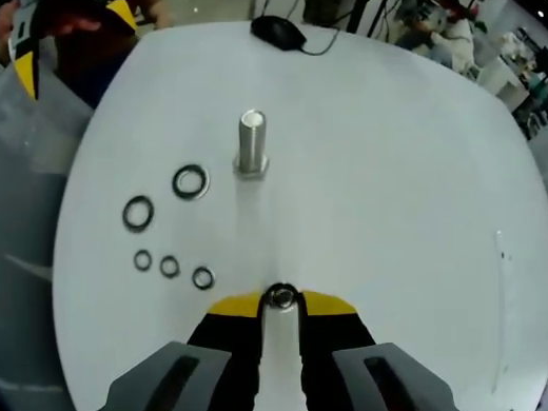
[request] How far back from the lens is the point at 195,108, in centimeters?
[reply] 22.9
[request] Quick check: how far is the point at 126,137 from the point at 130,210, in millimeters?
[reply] 92
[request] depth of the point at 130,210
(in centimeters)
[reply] 17.9
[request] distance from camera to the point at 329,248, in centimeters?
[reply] 18.6
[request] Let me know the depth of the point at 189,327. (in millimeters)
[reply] 151
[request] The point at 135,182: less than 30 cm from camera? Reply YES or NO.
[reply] YES
